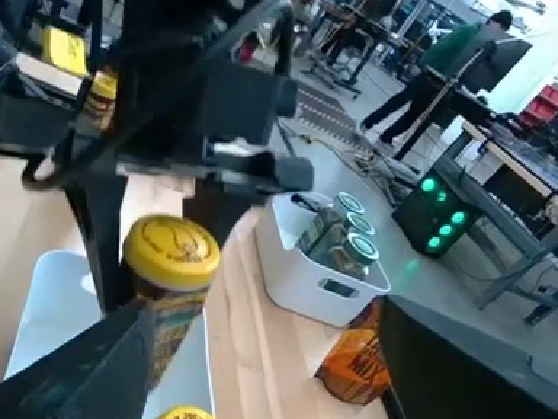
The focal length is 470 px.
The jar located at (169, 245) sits 13 centimetres from the gripper's fingertips.
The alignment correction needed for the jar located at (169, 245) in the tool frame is 3 centimetres to the left and 3 centimetres down.
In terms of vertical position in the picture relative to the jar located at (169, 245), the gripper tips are further down.
